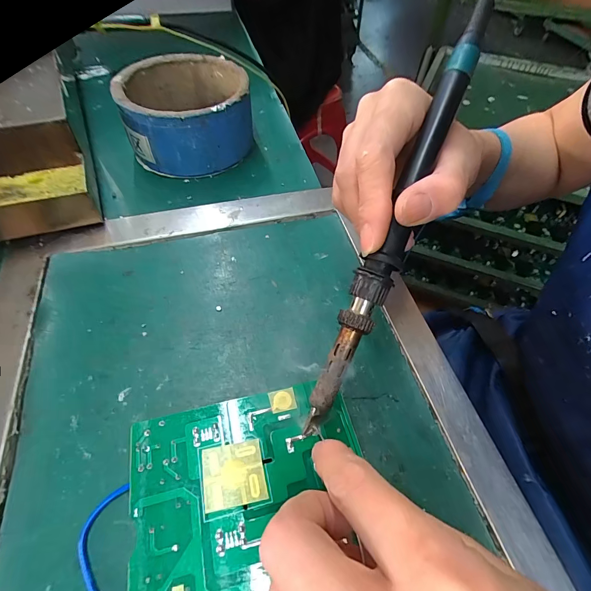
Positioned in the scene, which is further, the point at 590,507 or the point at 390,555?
the point at 590,507

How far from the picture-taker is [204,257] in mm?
277

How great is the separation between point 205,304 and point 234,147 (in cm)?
16.3

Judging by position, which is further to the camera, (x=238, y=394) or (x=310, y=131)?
(x=310, y=131)

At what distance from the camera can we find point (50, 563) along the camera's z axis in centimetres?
16.4

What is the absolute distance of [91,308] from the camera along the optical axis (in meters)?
0.246

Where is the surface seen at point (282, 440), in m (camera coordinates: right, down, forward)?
(-0.007, 0.076, 0.177)

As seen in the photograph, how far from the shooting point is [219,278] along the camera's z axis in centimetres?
26.4

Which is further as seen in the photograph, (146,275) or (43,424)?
(146,275)

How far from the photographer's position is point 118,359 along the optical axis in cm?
22.4

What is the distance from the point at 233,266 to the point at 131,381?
11.0cm

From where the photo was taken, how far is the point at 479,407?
295 millimetres

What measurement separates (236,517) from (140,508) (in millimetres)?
45

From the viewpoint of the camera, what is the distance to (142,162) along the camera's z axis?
32.9cm

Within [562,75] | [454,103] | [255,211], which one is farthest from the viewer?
[562,75]

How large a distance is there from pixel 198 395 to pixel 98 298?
0.369ft

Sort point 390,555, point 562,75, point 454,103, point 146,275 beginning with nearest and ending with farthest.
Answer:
point 390,555, point 454,103, point 146,275, point 562,75

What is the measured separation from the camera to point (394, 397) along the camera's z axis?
21.4 centimetres

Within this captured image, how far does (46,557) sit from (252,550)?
10.5cm

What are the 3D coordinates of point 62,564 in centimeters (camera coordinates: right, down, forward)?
(-11.3, 13.1, 16.4)

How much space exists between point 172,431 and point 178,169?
0.788 ft

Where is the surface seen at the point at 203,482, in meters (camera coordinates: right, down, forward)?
(-0.045, 0.090, 0.163)

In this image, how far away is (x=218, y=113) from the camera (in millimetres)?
287
